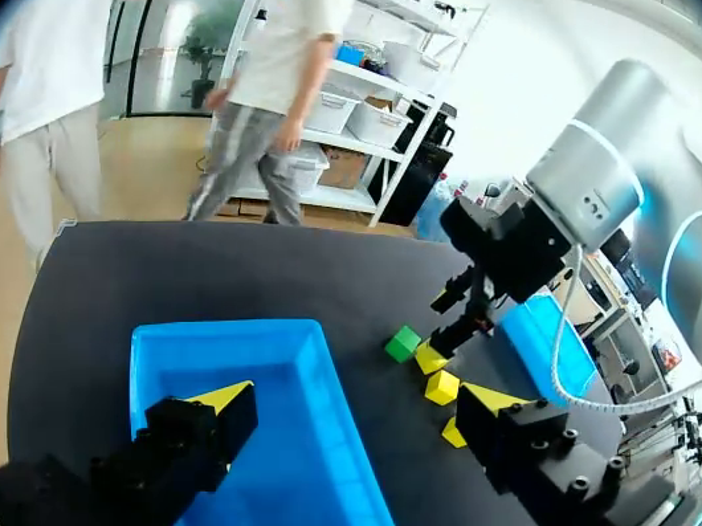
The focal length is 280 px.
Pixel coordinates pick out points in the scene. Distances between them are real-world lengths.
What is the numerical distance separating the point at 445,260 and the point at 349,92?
1.32m

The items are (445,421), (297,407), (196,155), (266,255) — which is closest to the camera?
(297,407)

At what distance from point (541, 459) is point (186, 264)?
14.97 inches

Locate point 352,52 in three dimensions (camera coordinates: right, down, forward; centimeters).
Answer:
(0.4, -104.6, 109.0)

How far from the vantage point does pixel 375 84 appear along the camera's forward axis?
156.1 centimetres

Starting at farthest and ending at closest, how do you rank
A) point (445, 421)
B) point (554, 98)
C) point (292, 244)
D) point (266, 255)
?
point (554, 98) → point (292, 244) → point (266, 255) → point (445, 421)

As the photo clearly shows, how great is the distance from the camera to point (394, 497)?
0.680 ft

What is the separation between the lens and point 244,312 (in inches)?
12.06

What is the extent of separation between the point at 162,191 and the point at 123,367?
1.62 meters

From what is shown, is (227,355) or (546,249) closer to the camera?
(546,249)

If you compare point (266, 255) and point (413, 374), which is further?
point (266, 255)

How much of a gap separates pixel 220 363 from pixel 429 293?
351mm

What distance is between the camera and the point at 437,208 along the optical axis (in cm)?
185.2

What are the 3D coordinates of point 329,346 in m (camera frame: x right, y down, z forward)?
(-0.026, 0.098, 0.318)

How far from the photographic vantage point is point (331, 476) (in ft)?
0.67

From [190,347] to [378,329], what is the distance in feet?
0.78

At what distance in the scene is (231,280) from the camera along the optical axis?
1.079 feet

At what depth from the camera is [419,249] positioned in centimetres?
55.2

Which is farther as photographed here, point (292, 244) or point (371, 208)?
point (371, 208)

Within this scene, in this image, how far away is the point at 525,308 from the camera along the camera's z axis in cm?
43.2

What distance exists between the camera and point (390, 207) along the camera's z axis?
6.219 ft

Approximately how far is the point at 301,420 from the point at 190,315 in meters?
0.17

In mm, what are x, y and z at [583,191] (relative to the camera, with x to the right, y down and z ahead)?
(174, -59, 151)
